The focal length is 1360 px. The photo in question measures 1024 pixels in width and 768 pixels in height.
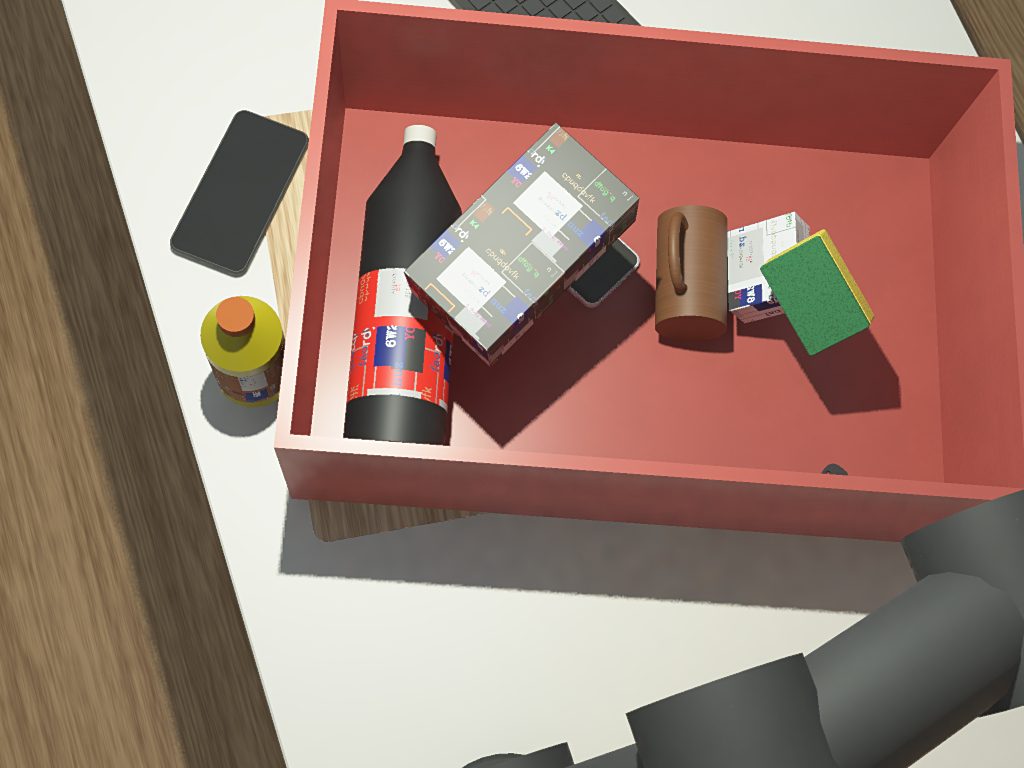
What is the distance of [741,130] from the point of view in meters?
1.313

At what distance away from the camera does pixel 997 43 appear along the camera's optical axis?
8.229 feet

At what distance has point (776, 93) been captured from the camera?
1245 millimetres

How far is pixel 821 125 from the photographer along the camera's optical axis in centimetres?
129.5

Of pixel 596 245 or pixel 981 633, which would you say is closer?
pixel 981 633

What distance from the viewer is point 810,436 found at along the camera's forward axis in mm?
1245

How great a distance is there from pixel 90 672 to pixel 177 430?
394mm

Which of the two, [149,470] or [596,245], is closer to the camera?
[596,245]

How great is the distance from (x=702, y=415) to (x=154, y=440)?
1180 millimetres

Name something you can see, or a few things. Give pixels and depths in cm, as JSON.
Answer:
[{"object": "box", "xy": [750, 256], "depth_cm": 123.6}]

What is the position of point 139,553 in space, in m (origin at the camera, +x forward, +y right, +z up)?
(2.100, -0.577, -0.263)

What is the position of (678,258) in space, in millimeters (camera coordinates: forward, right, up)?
(1190, 146, 110)

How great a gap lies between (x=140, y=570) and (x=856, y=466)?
1.249 m

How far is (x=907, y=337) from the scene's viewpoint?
1.283 meters

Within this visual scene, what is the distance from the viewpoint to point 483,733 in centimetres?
114.4

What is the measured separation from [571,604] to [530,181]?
14.46 inches

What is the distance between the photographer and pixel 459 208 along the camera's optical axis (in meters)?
1.225
